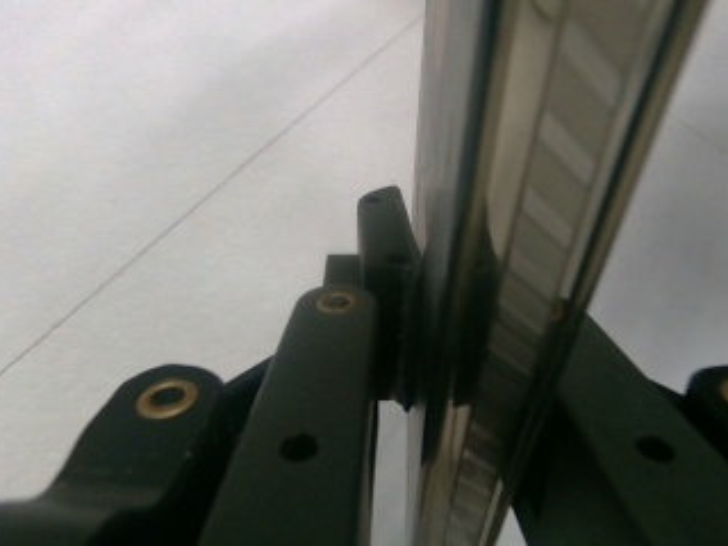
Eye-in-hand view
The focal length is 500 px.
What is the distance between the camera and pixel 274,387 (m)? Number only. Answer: 0.062
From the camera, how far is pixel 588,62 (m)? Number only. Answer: 0.038
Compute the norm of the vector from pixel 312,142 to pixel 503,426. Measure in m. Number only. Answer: 0.156
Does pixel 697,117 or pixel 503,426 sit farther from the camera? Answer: pixel 697,117
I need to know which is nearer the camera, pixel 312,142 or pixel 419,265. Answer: pixel 419,265
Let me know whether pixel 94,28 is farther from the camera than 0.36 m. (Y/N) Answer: N
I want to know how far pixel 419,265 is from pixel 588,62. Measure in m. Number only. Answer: 0.049
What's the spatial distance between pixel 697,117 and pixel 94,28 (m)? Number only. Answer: 0.286
